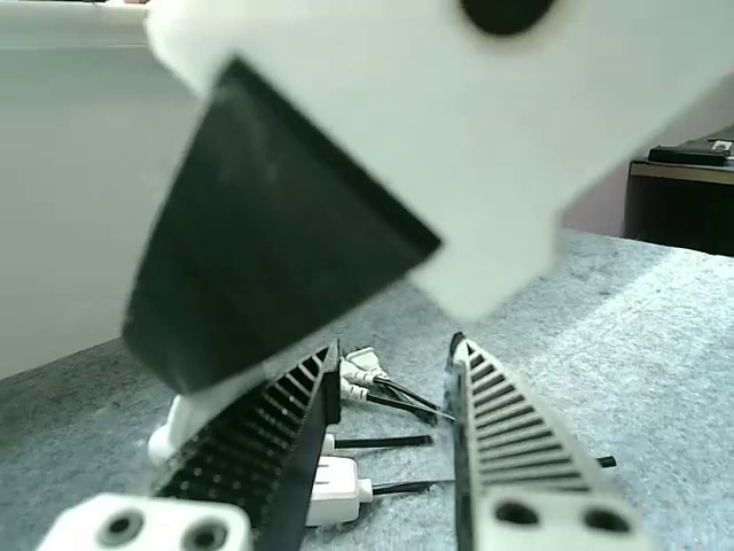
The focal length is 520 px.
viewer distance to pixel (103, 56)	40.0 cm
depth to pixel (545, 439)	9.0 cm
Distance (pixel (135, 60), pixel (727, 99))	131.3 cm
pixel (526, 354) observed depth	38.1 cm
viewer distance to pixel (727, 99)	120.3 cm
pixel (135, 60) or pixel (148, 411) farther away	pixel (135, 60)
pixel (125, 167) depth from viewpoint	43.3 cm
